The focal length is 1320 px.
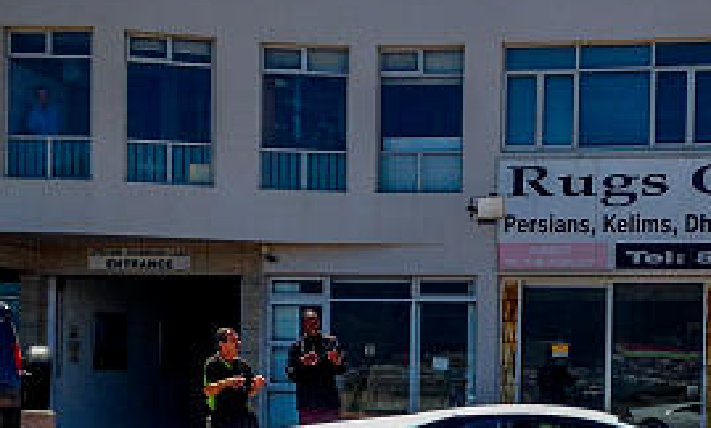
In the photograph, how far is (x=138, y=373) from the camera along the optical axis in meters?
22.5

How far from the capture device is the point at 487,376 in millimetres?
18925

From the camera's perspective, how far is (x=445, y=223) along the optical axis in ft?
63.0

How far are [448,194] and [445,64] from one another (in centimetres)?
196

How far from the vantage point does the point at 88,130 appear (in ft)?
64.0

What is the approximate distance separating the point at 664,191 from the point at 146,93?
7.62m

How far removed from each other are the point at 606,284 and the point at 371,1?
17.9 ft

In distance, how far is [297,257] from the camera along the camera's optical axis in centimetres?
1978

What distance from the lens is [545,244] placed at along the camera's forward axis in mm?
18667

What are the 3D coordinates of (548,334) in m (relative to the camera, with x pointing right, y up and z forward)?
(2.79, -1.74, 18.86)

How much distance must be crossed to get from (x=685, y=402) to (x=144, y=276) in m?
8.58

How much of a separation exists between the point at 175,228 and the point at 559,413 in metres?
10.9

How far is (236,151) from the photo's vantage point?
19.6 metres

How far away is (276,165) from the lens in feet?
64.7

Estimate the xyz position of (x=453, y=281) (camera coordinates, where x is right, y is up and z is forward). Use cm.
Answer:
(144, -99, 1927)

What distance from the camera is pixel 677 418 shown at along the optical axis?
18.2 metres

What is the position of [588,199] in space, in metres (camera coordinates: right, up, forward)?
(3.31, 0.21, 18.54)

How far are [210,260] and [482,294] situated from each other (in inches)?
165
